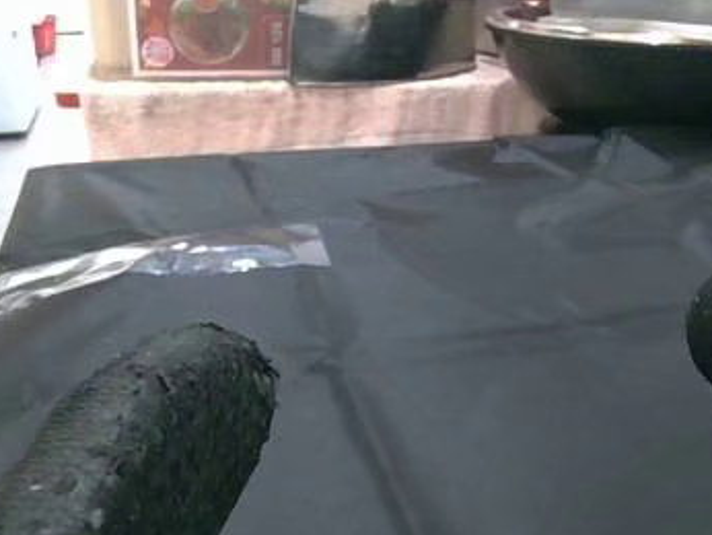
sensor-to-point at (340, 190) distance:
568 mm.
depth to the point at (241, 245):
469 mm.
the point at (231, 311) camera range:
390 mm.
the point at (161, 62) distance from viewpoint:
965 mm.
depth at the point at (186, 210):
528 mm.
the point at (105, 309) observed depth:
395 mm.
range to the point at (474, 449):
287 mm.
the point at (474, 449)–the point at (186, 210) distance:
297 mm.
